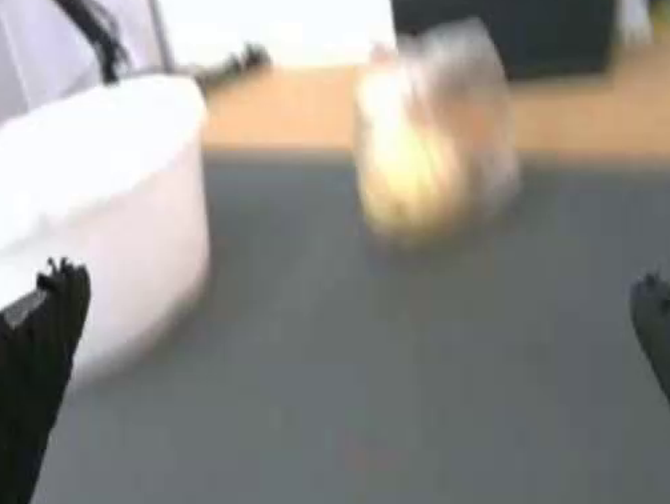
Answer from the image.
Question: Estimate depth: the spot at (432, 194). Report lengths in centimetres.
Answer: 43.6

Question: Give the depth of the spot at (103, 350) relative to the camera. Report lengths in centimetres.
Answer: 40.4

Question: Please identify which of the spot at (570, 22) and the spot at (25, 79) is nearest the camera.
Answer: spot at (570, 22)

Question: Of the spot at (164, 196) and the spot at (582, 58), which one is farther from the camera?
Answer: spot at (582, 58)

